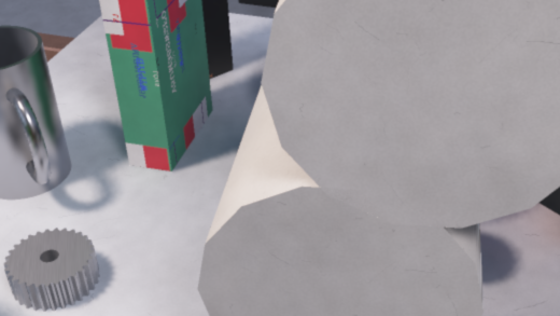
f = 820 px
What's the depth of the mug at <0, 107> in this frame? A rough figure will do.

22in

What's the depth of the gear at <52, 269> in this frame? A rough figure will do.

20in

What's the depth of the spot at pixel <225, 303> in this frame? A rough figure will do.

12in

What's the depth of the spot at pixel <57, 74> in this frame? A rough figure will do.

29in

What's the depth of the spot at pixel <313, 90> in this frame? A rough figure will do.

9in

